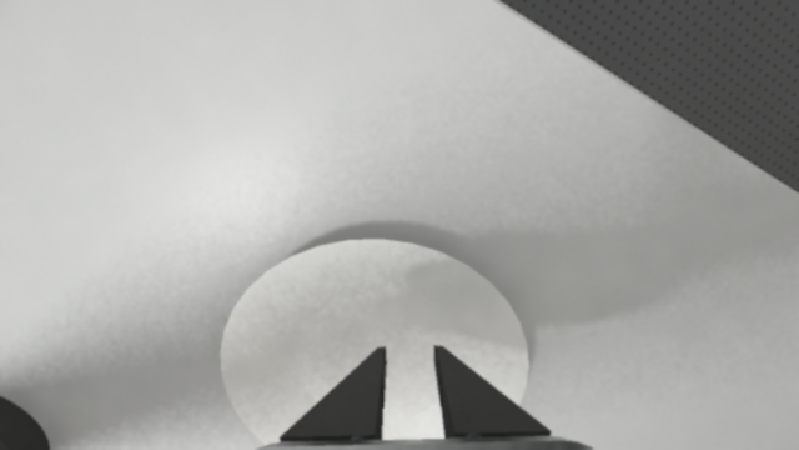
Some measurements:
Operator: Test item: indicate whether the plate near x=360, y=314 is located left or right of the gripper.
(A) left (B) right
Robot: (A)
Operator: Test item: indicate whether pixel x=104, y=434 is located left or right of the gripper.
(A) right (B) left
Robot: (B)
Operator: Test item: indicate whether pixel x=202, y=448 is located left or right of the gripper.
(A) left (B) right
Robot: (A)
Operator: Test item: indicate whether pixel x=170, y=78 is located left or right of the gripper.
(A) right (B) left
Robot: (B)
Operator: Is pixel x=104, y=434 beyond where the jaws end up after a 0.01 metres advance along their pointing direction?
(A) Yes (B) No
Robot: (A)
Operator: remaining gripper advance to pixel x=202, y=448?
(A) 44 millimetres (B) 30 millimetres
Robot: (B)
